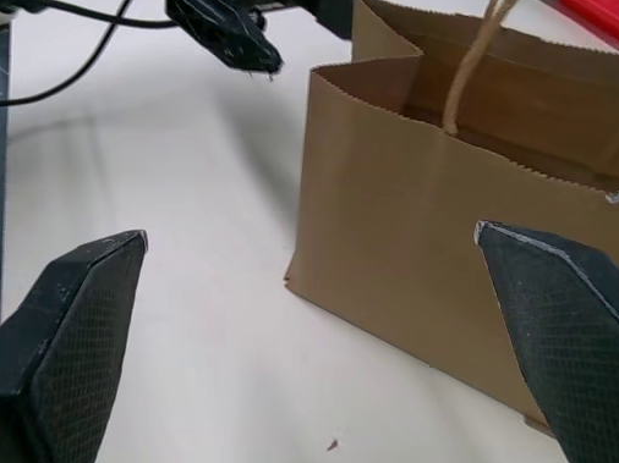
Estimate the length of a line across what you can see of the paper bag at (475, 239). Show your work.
True size ≈ 16.9 cm
Endpoints: (446, 372), (522, 35)
Apparent size = √((522 − 446)² + (372 − 35)²) = 345 px
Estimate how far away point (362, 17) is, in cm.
23.1
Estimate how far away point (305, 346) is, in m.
0.267
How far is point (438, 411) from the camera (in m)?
0.243
